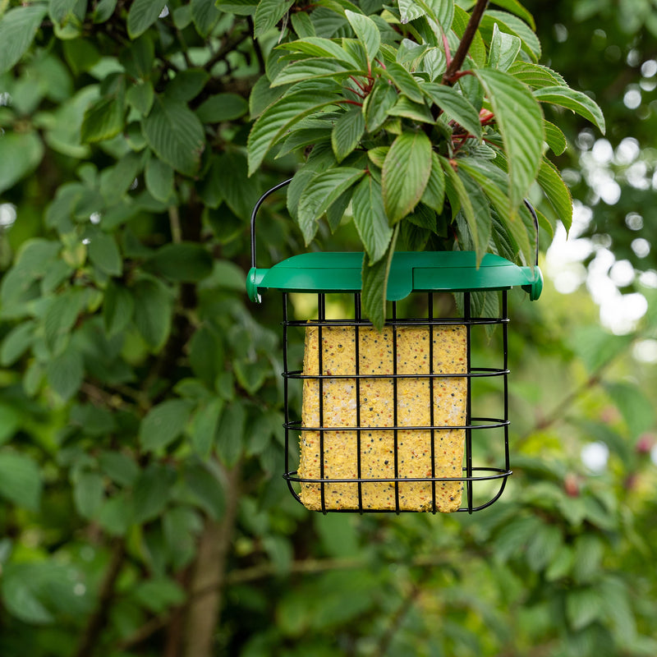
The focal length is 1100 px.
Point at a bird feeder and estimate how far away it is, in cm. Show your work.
Pixel: (392, 380)
Endpoints: (288, 181), (424, 511)
Span in pixels = √((424 − 288)² + (511 − 181)²) = 357 px
Real span ≈ 22.9 cm
Distance = focal length × real span ÷ span in pixels = 1100 × 22.9 ÷ 357 = 70.6 cm
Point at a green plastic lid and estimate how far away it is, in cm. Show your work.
Pixel: (399, 276)
Endpoints: (249, 276), (539, 273)
Span in pixels = √((539 − 249)² + (276 − 273)²) = 290 px
Real span ≈ 17.9 cm
Distance = focal length × real span ÷ span in pixels = 1100 × 17.9 ÷ 290 = 67.9 cm
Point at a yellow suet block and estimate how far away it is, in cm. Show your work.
Pixel: (383, 417)
Endpoints: (369, 507), (398, 327)
Span in pixels = √((398 − 369)² + (507 − 327)²) = 182 px
Real span ≈ 11.8 cm
Distance = focal length × real span ÷ span in pixels = 1100 × 11.8 ÷ 182 = 71.3 cm
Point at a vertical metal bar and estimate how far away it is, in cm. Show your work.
Pixel: (468, 402)
Endpoints: (466, 292), (470, 512)
Span in pixels = √((470 − 466)² + (512 − 292)²) = 220 px
Real span ≈ 14.6 cm
Distance = focal length × real span ÷ span in pixels = 1100 × 14.6 ÷ 220 = 73.0 cm
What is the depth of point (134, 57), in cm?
85.2
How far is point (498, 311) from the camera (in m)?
0.76
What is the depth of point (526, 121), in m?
0.59
